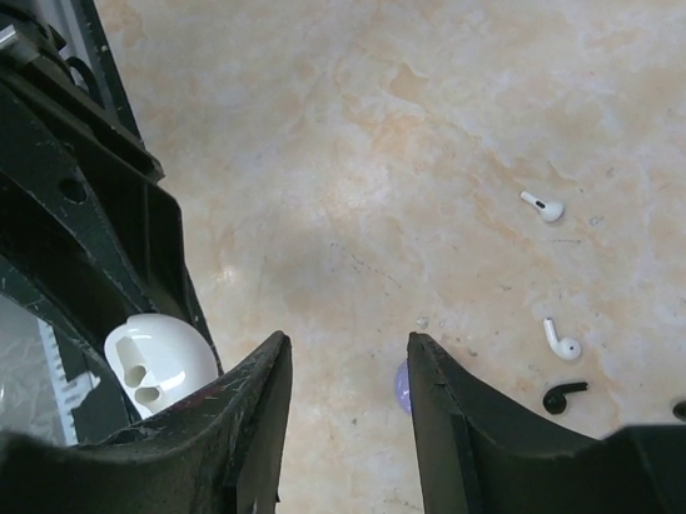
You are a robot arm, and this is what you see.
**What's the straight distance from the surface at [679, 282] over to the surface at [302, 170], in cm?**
My estimate is 29.8 cm.

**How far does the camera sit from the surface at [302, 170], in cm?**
42.7 cm.

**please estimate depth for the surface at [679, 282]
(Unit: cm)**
Somewhere near 32.2 cm.

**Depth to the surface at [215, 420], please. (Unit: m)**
0.081 m from the camera.

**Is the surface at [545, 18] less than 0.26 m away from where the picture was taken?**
no

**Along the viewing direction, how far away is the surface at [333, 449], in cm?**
36.4 cm from the camera.

